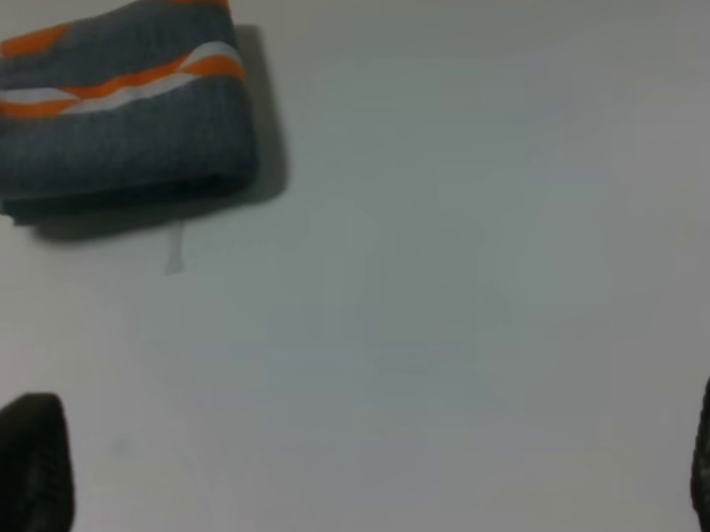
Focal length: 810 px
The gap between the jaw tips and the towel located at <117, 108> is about 428 mm.
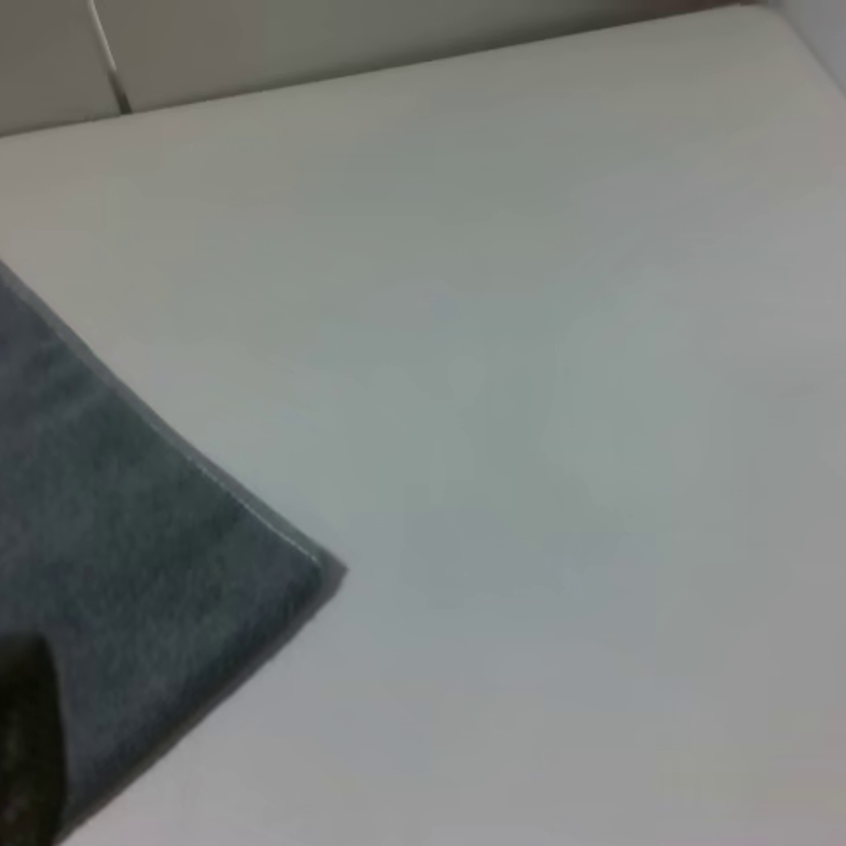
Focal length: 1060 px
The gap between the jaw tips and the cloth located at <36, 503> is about 378 mm.
